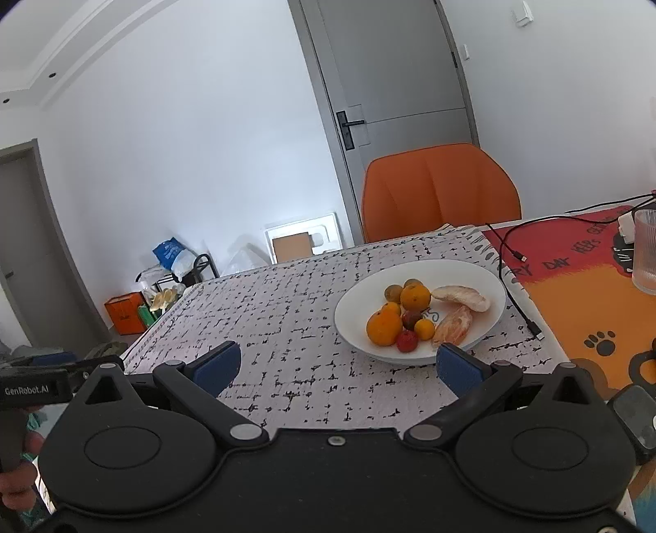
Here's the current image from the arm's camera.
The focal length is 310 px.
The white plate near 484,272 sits 14 inches from the camera.
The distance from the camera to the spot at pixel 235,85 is 61 inches.
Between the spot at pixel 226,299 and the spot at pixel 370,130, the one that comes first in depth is the spot at pixel 226,299.
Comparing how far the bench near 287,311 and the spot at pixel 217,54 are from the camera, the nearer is the bench near 287,311.
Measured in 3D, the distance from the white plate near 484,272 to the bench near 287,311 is 11 inches.
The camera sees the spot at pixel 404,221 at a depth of 32 inches.
